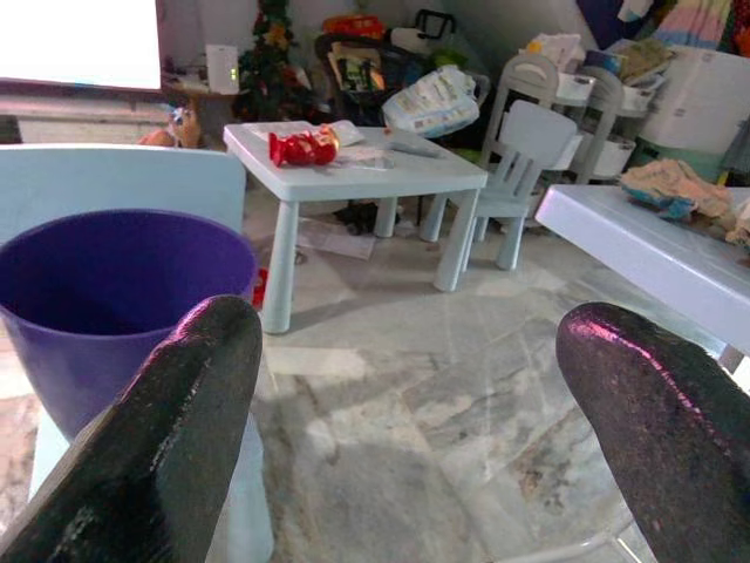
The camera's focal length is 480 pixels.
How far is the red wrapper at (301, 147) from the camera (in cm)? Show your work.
True span ≈ 18.1 cm
Opposite edges: (270, 152), (337, 143)
Span in pixels = √((337 − 270)² + (152 − 143)²) = 68 px
Depth = focal length × true span ÷ span in pixels = 480 × 18.1 ÷ 68 = 127.8 cm
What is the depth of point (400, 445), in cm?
110.2
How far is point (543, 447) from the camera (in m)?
1.166
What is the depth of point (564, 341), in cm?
10.1
